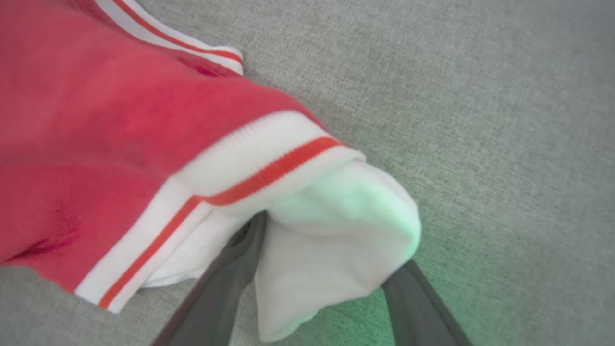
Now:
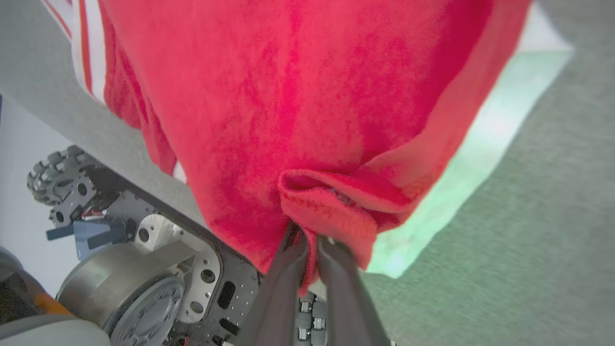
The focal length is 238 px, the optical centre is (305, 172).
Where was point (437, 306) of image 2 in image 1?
out of view
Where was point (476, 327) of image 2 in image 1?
out of view
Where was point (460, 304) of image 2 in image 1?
out of view
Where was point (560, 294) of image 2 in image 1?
out of view
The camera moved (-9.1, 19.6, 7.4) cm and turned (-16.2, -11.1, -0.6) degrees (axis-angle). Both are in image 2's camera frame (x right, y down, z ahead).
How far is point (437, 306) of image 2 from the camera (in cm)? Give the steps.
Same point in image 1: out of view, so can't triangulate
Depth by eye ≈ 11.2 cm
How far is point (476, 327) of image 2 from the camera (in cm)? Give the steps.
Same point in image 1: out of view, so can't triangulate
Depth by eye ≈ 10.8 cm
